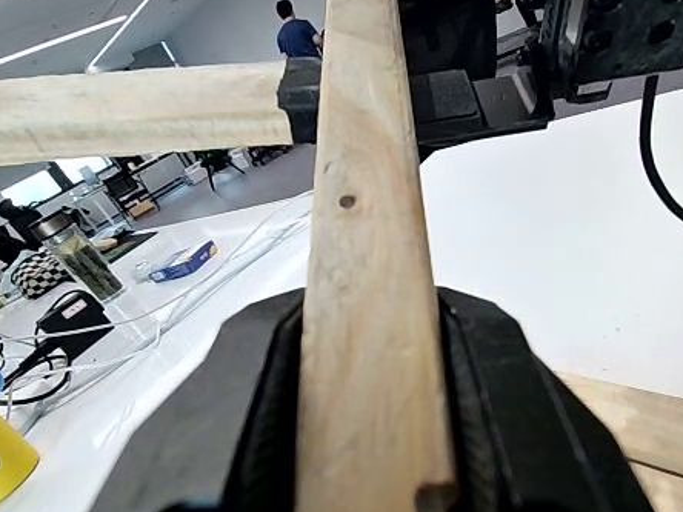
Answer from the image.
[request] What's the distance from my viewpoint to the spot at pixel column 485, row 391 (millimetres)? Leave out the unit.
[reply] 61
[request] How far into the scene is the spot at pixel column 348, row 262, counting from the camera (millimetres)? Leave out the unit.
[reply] 83
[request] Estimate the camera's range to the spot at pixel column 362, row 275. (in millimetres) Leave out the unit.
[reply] 81
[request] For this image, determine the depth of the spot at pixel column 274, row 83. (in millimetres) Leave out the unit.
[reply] 133
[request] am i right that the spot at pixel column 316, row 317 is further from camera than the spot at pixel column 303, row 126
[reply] No.
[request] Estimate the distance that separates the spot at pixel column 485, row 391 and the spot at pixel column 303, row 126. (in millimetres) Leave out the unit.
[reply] 93
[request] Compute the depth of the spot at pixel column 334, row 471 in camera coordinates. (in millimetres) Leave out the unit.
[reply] 66
